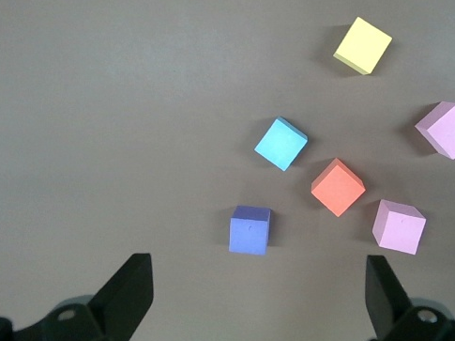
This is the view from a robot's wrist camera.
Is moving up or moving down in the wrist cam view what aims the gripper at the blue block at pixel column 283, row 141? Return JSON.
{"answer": "up"}
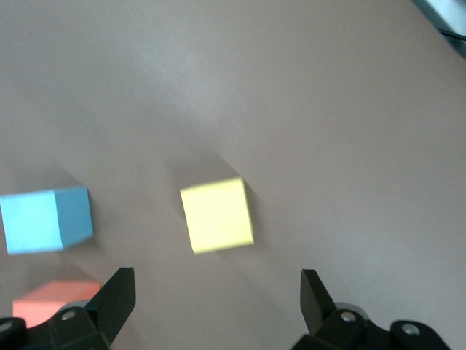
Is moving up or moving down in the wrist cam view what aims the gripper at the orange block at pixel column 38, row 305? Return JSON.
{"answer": "down"}
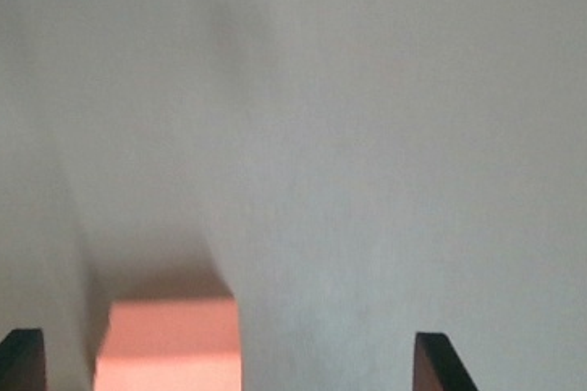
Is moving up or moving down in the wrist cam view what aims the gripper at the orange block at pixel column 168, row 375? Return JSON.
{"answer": "down"}
